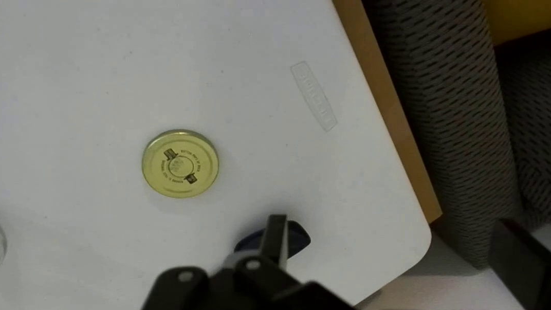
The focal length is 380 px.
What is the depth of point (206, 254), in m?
0.42
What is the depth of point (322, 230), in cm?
45.9
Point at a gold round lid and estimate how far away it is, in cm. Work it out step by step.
Pixel: (180, 157)
Opposite edges: (142, 163), (218, 163)
Size in pixels = 218 − 142 = 76 px
Actual size ≈ 6.6 cm
Depth = focal length × actual size ÷ size in pixels = 380 × 6.6 ÷ 76 = 33.0 cm
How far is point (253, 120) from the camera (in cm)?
36.0
